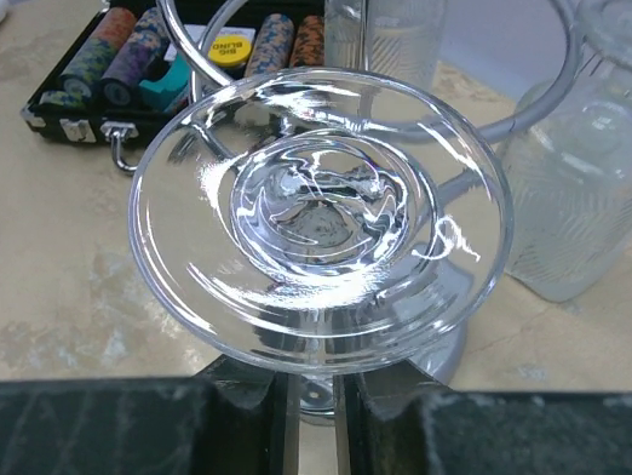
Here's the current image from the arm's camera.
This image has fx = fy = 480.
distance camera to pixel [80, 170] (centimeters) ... 45.8
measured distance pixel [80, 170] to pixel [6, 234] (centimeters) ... 8.8
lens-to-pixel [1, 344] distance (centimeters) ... 34.6
